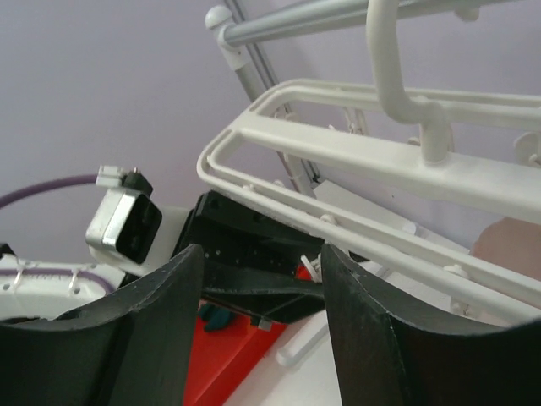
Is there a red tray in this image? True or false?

true

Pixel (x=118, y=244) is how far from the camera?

20.5 centimetres

